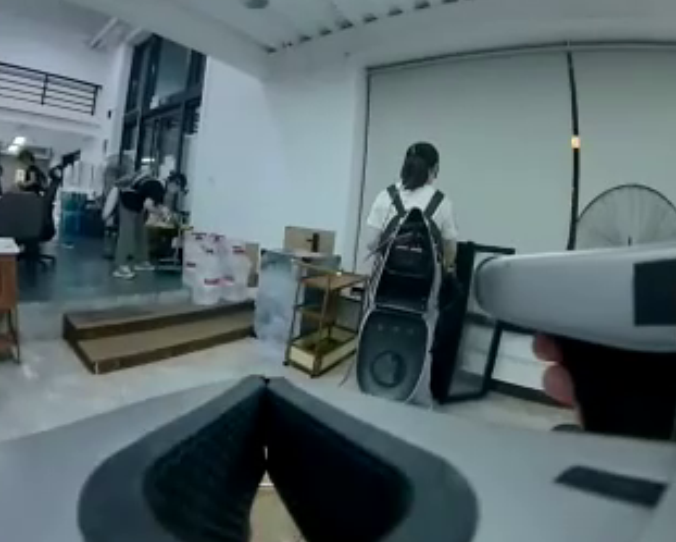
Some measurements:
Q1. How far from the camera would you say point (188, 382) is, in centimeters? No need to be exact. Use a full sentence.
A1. The camera is separated from point (188, 382) by 190 cm.

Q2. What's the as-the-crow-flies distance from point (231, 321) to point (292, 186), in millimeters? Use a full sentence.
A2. A string stretched from point (231, 321) to point (292, 186) would measure 1455 mm.

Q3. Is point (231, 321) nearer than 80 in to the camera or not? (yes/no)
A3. No.

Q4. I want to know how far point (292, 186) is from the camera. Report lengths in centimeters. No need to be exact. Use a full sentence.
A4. Measured from the camera, point (292, 186) is 320 cm away.

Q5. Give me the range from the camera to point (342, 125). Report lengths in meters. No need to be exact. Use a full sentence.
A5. The camera sees point (342, 125) at a depth of 2.86 m.

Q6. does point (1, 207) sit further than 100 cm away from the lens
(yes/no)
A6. Yes.

